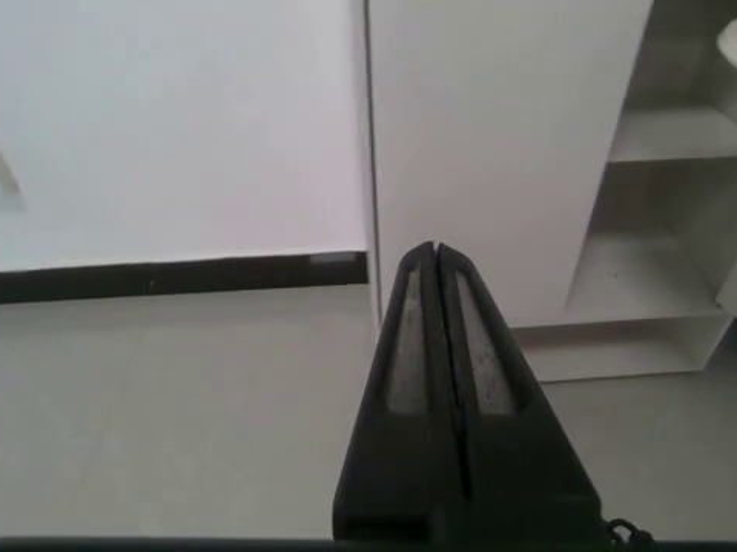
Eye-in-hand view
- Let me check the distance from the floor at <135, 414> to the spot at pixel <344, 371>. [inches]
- 9.7 inches
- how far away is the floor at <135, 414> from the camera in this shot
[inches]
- 23.2 inches
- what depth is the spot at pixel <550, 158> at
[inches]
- 15.7 inches
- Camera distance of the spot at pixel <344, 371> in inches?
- 24.4 inches
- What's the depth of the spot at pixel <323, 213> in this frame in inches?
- 25.9 inches
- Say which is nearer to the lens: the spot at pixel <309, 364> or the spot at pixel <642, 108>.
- The spot at pixel <642, 108>
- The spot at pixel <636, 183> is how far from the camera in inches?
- 25.1 inches
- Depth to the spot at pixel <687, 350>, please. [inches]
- 24.2 inches
